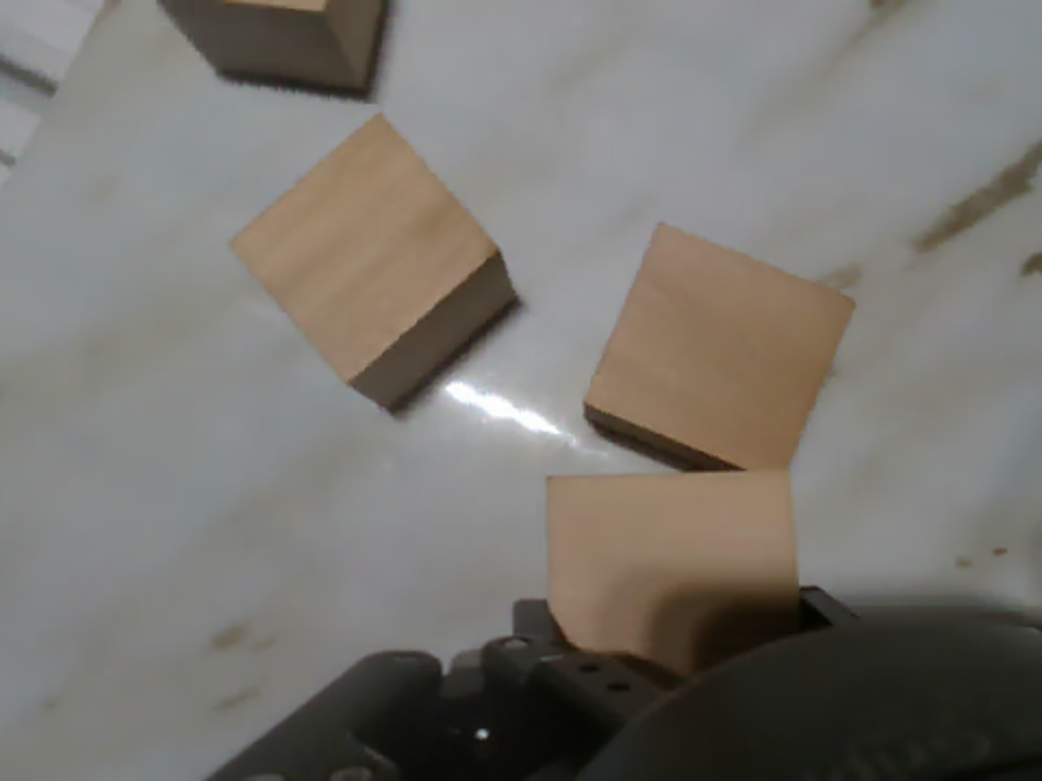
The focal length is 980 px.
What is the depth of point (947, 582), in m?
0.27
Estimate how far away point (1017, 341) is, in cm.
27.4
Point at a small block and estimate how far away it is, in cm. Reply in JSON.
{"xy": [305, 42], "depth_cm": 26.8}
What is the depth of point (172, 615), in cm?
28.3
